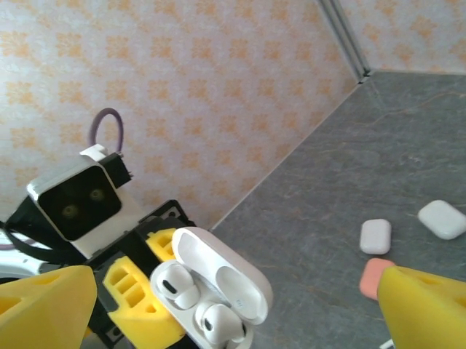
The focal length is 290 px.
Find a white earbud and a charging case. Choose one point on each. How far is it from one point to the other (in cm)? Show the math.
White earbud: at (175, 283), depth ≈ 13.4 cm
Charging case: at (227, 280), depth ≈ 12.8 cm
Gap in the image plane ≈ 2.5 cm
Depth gap = 13.4 - 12.8 = 0.6 cm
Total distance = √(gap in the image plane² + depth gap²) = √(2.5² + 0.6²) = 2.6 cm
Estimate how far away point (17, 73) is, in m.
0.573
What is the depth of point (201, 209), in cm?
82.7
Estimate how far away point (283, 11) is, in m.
0.715
